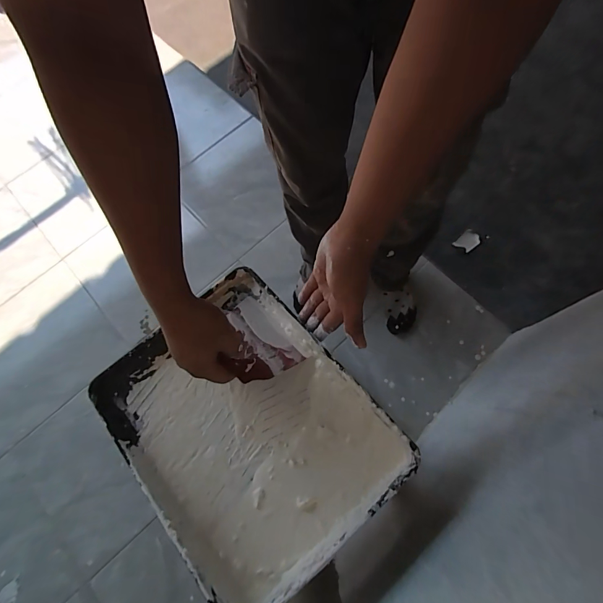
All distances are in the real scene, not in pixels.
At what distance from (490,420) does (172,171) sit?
0.578m

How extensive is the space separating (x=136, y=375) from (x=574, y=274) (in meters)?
1.192

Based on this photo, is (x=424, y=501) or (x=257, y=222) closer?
(x=424, y=501)

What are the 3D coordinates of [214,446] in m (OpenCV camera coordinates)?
(-0.114, 0.193, 0.469)

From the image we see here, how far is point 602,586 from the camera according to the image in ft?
0.646

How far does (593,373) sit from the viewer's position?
1.378 ft

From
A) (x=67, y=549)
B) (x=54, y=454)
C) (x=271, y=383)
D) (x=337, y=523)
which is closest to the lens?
(x=337, y=523)

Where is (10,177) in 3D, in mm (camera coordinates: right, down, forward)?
(-987, -418, 1241)

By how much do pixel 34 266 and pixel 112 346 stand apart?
0.373m

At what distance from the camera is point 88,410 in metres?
0.972

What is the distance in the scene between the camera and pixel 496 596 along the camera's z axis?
0.833 ft

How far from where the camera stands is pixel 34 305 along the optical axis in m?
1.080

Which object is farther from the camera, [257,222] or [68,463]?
[257,222]

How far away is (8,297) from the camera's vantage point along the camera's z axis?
1.084m

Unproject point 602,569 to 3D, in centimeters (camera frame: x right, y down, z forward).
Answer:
(17.9, 16.0, 20.6)

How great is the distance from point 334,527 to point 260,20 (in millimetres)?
616

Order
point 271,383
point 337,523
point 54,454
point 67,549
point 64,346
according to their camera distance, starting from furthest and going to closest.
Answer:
point 64,346 → point 54,454 → point 67,549 → point 271,383 → point 337,523

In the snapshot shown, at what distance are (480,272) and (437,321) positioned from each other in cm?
23.2

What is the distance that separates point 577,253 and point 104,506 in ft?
4.899

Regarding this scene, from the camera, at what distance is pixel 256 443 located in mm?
471

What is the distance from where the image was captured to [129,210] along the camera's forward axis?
0.336 metres

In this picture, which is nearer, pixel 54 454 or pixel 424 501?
pixel 424 501

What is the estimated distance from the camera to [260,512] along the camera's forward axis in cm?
43.6
